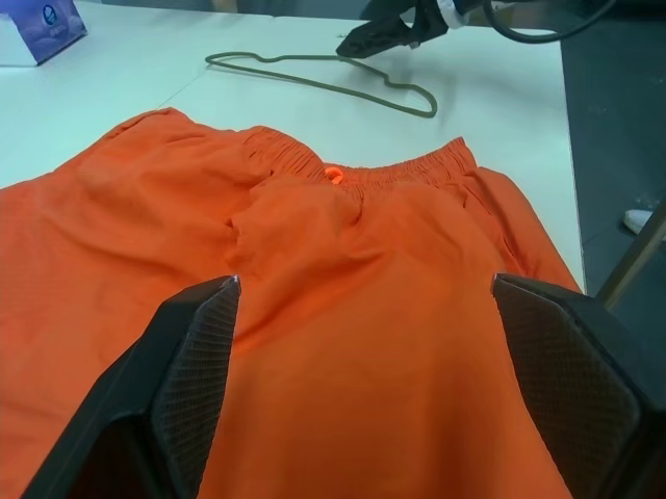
Question: Give me the range from the camera to the elastic waistband at pixel column 364, row 172. In cm, please.
Answer: The elastic waistband at pixel column 364, row 172 sits about 30.4 centimetres away.

Question: In terms of depth, which comes first from the camera: pixel column 113, row 182 or pixel column 22, row 412?
Answer: I'd say pixel column 22, row 412.

Question: what depth is pixel column 560, row 469 at
In cm, please.
Answer: It's 7.5 centimetres away.

Question: Distance, the elastic waistband at pixel column 364, row 172 to pixel column 174, row 414 in cm?
Answer: Looks like 25.9 centimetres.

Question: What's the camera depth reading for pixel column 174, row 414 in cm?
Answer: I'd say 6.3 centimetres.

Question: Report the depth difference of pixel column 299, row 78 with respect to pixel column 259, row 205. In cm, please.
Answer: About 22.1 centimetres further away.

Question: Is pixel column 553, row 173 in excess of 40 centimetres from the lens?
Answer: No.

Question: How far apart, point to point, are pixel column 113, row 182 and pixel column 22, row 412 in cm?
Answer: About 13.7 centimetres.

